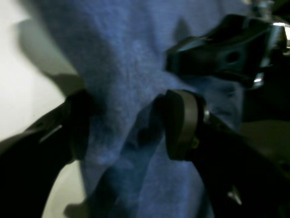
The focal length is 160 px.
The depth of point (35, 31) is 0.09 m.
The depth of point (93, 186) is 0.10 m.
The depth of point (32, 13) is 0.09 m.
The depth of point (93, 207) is 0.11 m.
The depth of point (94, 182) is 0.10 m.
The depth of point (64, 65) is 0.10 m.
